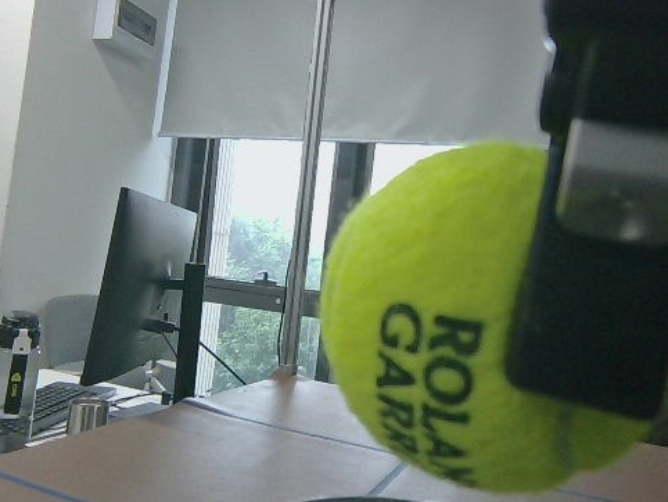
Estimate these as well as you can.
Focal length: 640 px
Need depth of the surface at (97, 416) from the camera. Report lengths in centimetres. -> about 94.9 centimetres
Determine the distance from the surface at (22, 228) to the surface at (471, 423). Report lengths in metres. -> about 2.458 metres
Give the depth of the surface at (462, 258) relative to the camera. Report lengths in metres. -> about 0.117 metres
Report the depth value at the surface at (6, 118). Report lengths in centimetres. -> about 224.1 centimetres
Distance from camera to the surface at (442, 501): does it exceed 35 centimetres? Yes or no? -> yes
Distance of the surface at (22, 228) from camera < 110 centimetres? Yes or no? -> no
